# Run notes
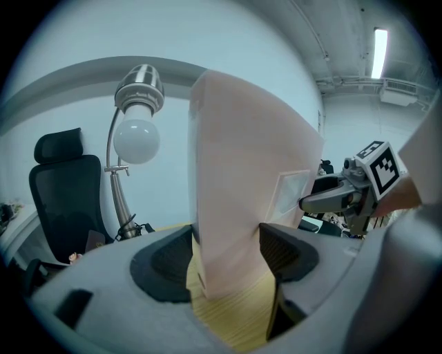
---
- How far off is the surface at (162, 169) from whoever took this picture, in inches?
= 23.6
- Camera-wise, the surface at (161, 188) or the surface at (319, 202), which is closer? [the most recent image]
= surface at (319, 202)
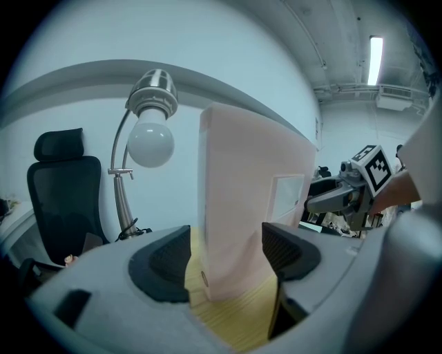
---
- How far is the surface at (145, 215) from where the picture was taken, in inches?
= 22.5
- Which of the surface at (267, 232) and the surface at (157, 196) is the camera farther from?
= surface at (157, 196)
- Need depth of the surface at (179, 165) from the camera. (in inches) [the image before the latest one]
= 25.7
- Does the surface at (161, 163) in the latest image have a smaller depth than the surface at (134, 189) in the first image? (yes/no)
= Yes
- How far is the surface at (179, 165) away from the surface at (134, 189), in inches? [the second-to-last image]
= 12.9
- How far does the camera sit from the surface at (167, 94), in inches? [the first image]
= 19.2
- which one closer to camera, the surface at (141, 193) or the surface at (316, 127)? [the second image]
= surface at (141, 193)
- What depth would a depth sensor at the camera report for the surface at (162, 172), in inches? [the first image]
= 23.7
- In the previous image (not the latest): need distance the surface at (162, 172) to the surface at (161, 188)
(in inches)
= 4.6
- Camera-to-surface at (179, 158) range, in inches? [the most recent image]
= 25.1
